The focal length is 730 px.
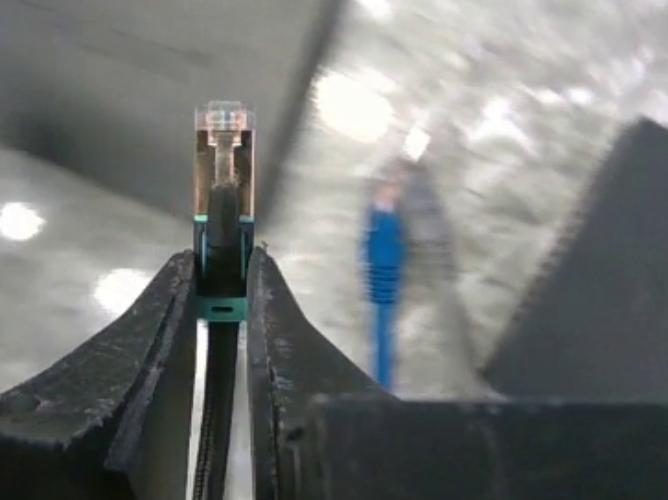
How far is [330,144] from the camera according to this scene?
0.271 metres

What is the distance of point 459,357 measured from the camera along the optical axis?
267 millimetres

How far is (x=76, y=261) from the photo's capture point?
281mm

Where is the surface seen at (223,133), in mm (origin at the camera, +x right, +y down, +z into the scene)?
(-21, -22, 136)

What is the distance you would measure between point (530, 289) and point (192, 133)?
0.432 feet

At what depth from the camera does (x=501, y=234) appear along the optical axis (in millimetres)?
266

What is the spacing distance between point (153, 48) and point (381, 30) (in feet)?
0.278

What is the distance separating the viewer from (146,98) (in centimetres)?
25.1

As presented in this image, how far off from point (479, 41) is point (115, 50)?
0.435ft

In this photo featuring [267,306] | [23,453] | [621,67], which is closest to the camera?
[23,453]

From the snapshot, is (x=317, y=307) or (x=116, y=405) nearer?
(x=116, y=405)

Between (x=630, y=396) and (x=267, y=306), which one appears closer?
(x=267, y=306)

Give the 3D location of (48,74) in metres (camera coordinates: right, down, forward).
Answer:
(-0.106, -0.065, 0.254)

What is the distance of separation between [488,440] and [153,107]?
0.235 m

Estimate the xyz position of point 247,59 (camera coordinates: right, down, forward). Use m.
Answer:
(-0.030, -0.067, 0.248)

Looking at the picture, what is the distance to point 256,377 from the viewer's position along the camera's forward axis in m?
0.087

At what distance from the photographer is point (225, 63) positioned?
249 millimetres

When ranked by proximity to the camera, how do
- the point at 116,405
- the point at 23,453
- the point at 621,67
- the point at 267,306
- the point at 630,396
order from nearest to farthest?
the point at 23,453, the point at 116,405, the point at 267,306, the point at 630,396, the point at 621,67

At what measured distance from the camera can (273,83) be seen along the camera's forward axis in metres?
0.247

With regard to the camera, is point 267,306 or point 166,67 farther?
point 166,67

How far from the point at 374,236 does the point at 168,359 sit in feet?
0.541

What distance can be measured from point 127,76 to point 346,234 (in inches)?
3.89

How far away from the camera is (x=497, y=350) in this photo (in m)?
0.246
